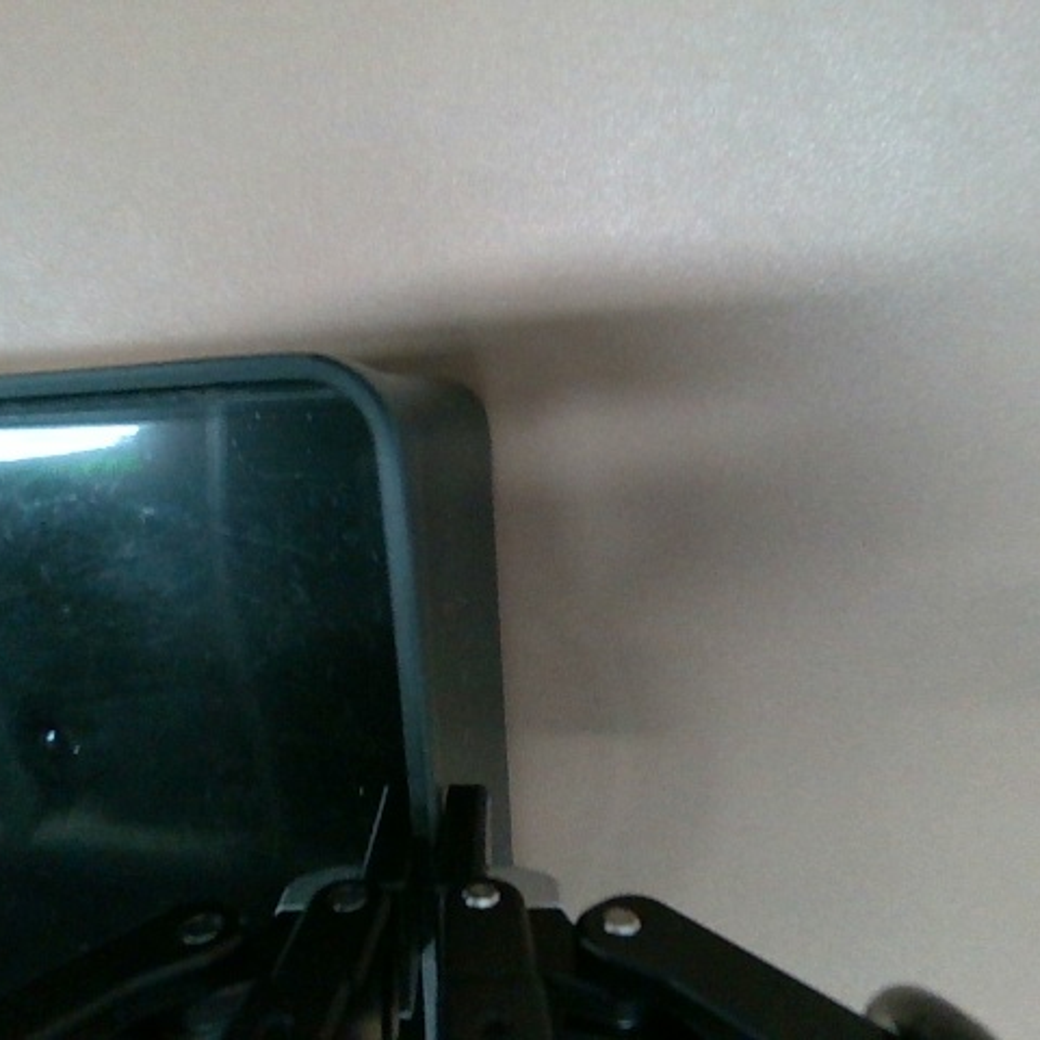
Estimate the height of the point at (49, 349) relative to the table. 0.0 inches
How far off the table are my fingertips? 3.0 inches
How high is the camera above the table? 8.2 inches
